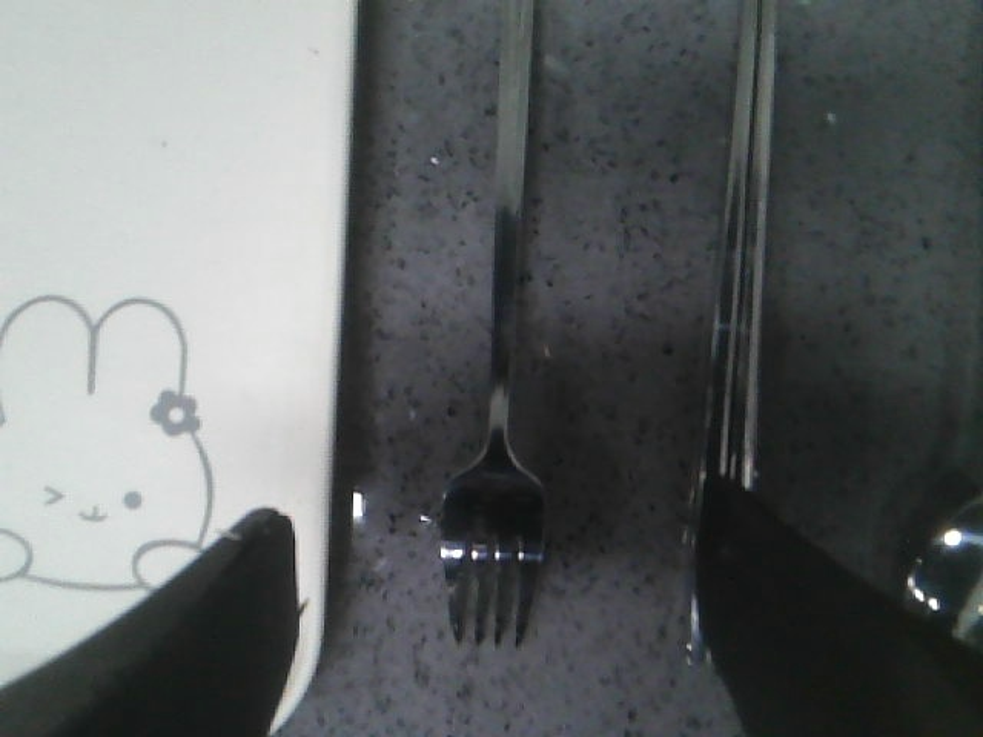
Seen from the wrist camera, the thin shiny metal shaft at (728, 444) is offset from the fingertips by 5.6 centimeters right.
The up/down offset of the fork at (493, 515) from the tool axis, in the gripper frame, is 3.2 centimeters down.
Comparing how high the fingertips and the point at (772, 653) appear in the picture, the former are higher.
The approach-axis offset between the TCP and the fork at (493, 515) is 6.1 centimeters.
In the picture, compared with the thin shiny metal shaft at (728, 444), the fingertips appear lower.
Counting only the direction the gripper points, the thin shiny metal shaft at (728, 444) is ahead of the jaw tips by 7.0 centimeters.
